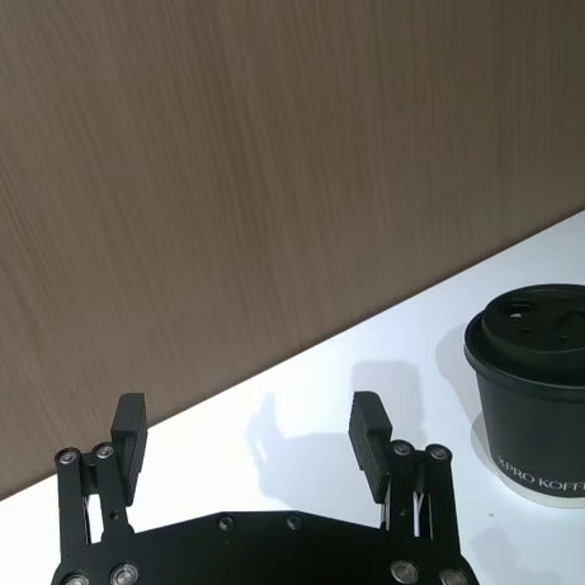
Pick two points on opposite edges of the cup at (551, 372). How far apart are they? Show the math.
Physical span ≈ 11.5 cm
Edge pixels: (551, 284), (551, 495)
Span in pixels = 495 - 284 = 211 px
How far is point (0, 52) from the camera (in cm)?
30.6
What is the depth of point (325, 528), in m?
0.12
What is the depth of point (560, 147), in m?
0.55
